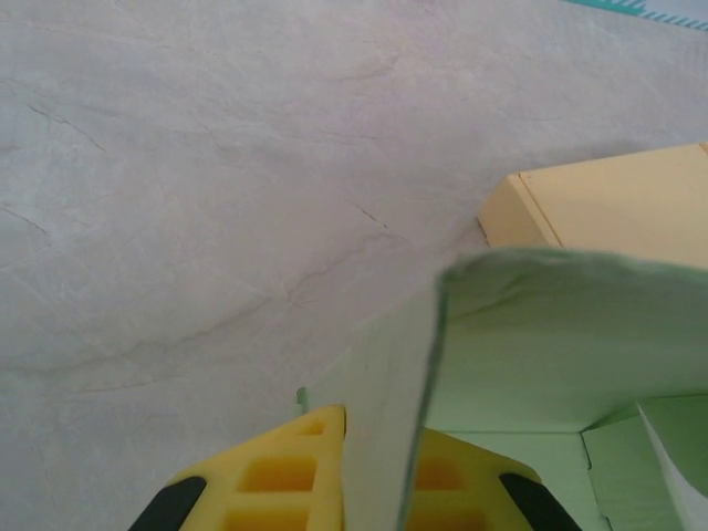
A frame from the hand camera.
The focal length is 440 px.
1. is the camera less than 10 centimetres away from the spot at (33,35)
no
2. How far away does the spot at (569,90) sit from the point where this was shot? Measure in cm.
Its depth is about 33.4 centimetres.
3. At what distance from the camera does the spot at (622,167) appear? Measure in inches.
Maybe 9.6 inches.
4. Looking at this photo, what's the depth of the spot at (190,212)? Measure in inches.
The spot at (190,212) sits about 8.9 inches away.
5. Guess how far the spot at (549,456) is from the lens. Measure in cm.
21.0 centimetres.
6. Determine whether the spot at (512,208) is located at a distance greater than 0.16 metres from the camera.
yes
